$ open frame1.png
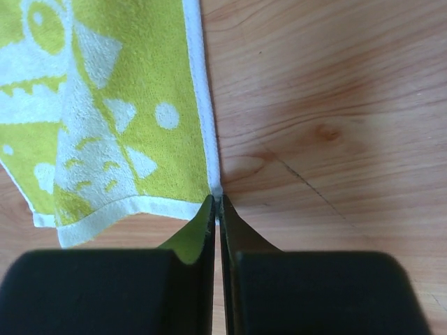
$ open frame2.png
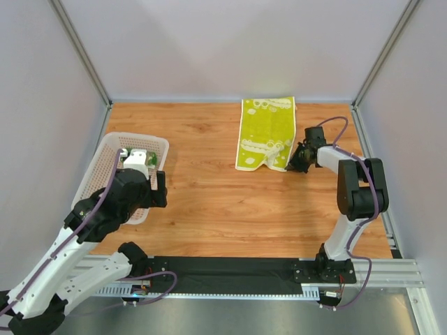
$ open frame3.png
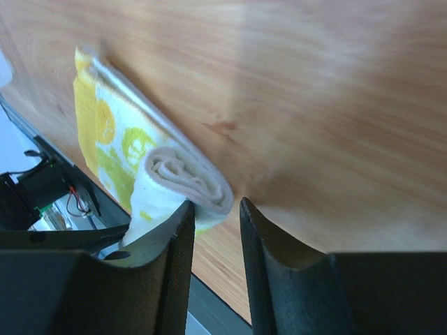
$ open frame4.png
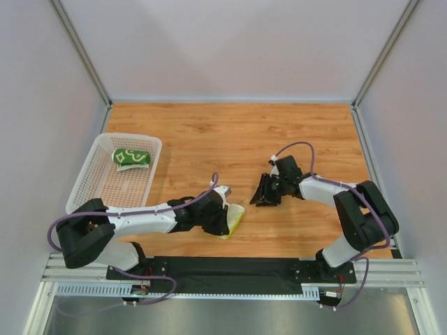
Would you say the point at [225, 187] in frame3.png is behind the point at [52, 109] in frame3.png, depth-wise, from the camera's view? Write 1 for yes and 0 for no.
0
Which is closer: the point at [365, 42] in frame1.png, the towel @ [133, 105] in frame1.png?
the point at [365, 42] in frame1.png
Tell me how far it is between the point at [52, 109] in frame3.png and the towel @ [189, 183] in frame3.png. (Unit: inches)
~11.1 in
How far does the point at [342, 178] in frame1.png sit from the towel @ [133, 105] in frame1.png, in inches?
~4.2 in
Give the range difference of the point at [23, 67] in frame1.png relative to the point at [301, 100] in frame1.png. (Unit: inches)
~2.1 in
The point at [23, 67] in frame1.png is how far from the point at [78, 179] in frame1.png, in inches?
~2.9 in
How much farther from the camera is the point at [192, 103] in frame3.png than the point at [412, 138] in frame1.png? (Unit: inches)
1.6 in
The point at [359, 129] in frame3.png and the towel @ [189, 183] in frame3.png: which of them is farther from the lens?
the towel @ [189, 183] in frame3.png
